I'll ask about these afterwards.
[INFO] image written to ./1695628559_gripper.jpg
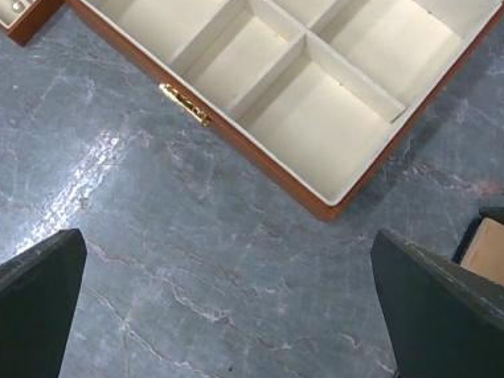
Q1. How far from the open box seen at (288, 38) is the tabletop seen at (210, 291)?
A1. 18.5 cm

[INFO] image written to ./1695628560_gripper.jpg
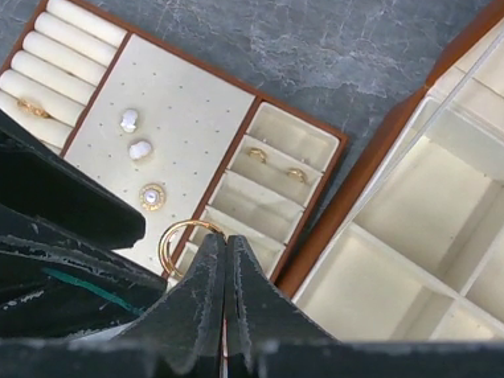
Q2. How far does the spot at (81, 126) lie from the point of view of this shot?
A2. 31.5 cm

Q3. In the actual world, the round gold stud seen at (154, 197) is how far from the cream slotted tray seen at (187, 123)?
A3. 5.0 cm

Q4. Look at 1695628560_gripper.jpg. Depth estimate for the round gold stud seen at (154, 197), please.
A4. 31.0 cm

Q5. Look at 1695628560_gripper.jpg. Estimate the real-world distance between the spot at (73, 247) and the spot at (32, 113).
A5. 21.5 cm

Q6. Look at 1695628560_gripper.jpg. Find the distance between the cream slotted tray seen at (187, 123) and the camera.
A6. 31.7 cm

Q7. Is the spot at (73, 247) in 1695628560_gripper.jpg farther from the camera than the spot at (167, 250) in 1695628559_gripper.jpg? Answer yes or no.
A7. no

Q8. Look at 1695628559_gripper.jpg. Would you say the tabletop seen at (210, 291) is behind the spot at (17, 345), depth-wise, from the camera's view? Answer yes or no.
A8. yes

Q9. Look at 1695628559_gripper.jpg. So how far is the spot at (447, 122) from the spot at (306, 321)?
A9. 17.2 cm

